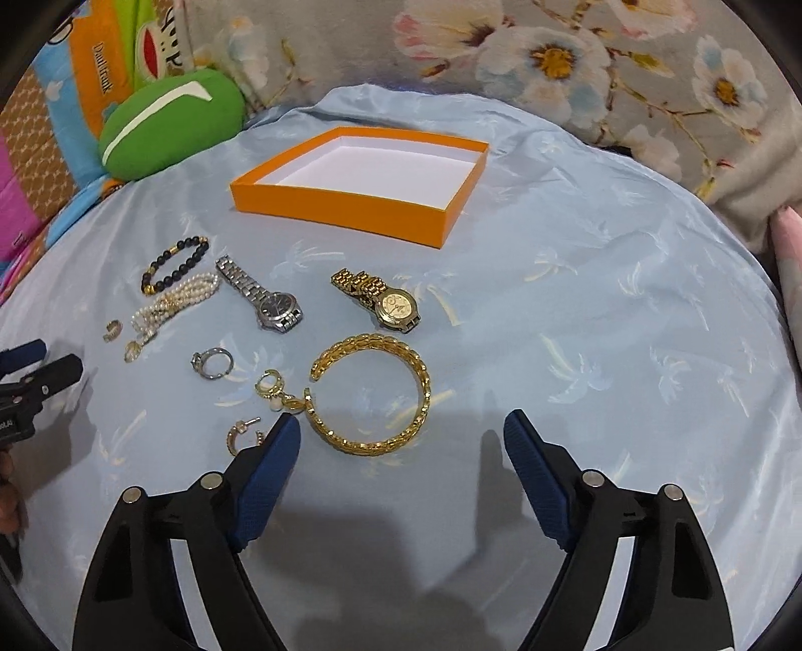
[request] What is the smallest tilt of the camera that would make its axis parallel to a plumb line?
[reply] 41°
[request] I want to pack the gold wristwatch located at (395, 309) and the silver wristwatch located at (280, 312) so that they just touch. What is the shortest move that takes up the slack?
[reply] 2.6 cm
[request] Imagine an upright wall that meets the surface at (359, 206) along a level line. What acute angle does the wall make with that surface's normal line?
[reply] 90°
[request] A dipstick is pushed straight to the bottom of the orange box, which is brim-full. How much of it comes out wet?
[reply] 2.8 cm
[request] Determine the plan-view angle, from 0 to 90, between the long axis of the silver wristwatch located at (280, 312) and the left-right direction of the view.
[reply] 36°
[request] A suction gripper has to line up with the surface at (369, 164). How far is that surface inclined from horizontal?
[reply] 2°
